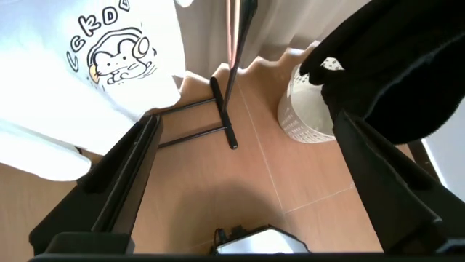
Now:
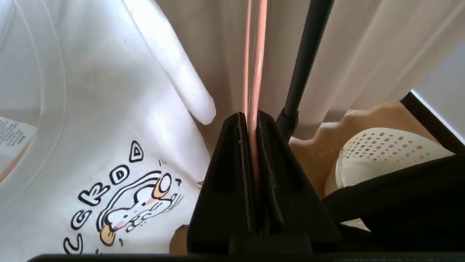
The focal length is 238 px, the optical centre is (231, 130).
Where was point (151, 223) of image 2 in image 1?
[127, 86]
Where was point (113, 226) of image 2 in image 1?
[98, 70]
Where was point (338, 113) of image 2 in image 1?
[304, 40]
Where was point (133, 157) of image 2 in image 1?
[121, 4]
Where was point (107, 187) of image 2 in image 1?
[99, 24]
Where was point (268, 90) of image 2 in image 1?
out of view
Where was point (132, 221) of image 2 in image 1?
[113, 74]
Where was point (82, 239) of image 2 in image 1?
[78, 62]
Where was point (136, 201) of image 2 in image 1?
[118, 52]
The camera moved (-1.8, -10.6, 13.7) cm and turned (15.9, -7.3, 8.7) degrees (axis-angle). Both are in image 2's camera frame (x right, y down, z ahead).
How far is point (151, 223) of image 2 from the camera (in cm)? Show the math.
Same point in image 1: (127, 86)
Lens distortion: small
Without the rotation = (127, 86) rotated by (-15.9, 7.3, -8.7) degrees = (162, 166)
Disparity in y = 166 - 223 = -57 px
Pixels from centre = 166 - 130 = 36 px
Depth = (focal length * move down - pixels from centre * move ahead) / disparity = (238 * (-10.6) - 36 * 13.7) / (-57) = (-2522.8 - 493.2) / (-57) = -3016 / (-57) = 52.9 cm
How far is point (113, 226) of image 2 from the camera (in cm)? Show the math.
Same point in image 1: (98, 70)
Lens distortion: small
Without the rotation = (98, 70) rotated by (-15.9, 7.3, -8.7) degrees = (135, 155)
Disparity in y = 155 - 226 = -71 px
Pixels from centre = 155 - 130 = 25 px
Depth = (focal length * move down - pixels from centre * move ahead) / disparity = (238 * (-10.6) - 25 * 13.7) / (-71) = (-2522.8 - 342.5) / (-71) = -2865.3 / (-71) = 40.4 cm
